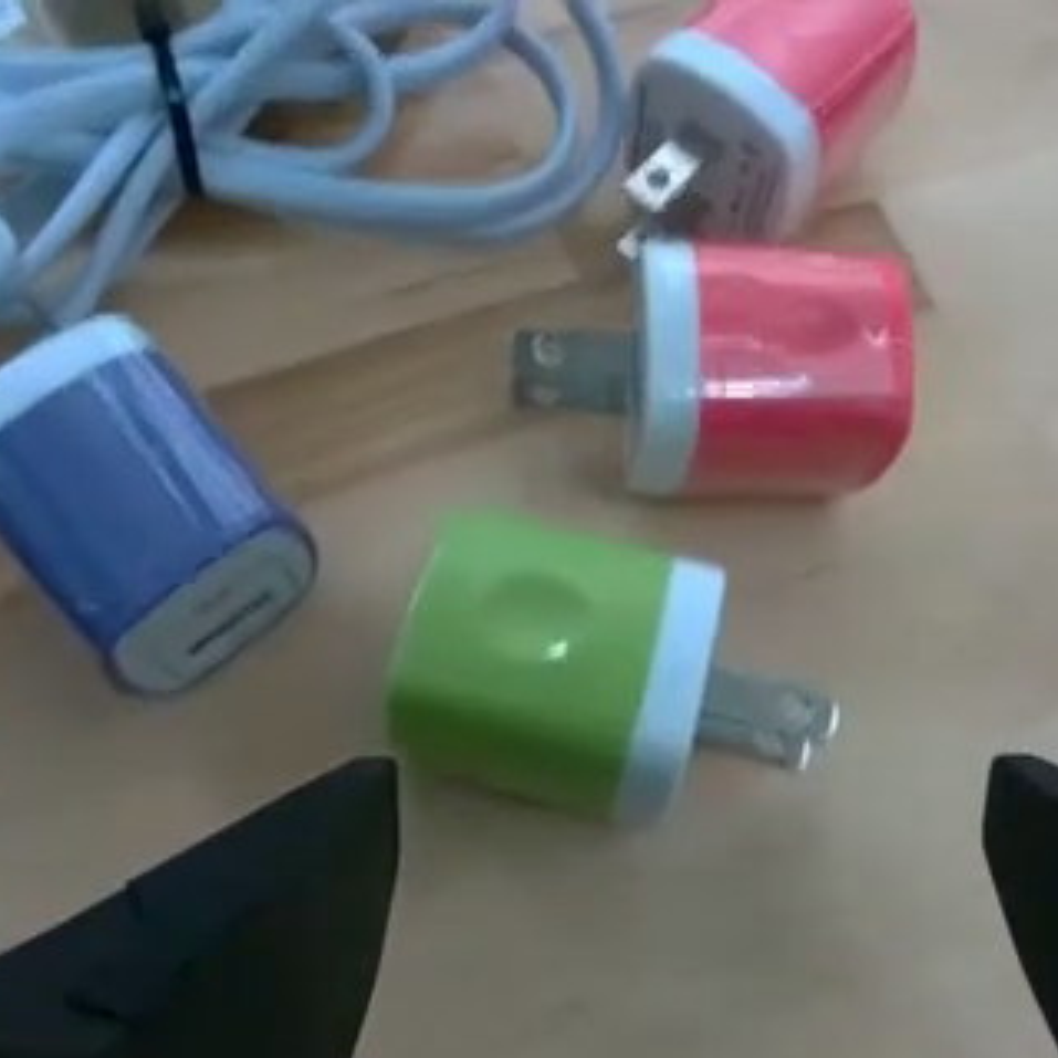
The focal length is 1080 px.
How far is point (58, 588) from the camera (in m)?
0.120
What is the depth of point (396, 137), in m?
0.174
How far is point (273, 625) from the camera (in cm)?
14.8
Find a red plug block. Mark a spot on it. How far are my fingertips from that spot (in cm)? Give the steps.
Where the fingertips would meet: pixel (702, 795), depth ≈ 11.0 cm
Red plug block: pixel (761, 379), depth ≈ 13.2 cm
Forward = object depth − fingertip depth = 13.2 − 11.0 = 2.2 cm
Right of the fingertips ≈ 0.9 cm
Down from the fingertips ≈ -4.7 cm
Total distance = √(forward² + right² + down²) = √(2.2² + 0.9² + (-4.7)²) = 5.3 cm
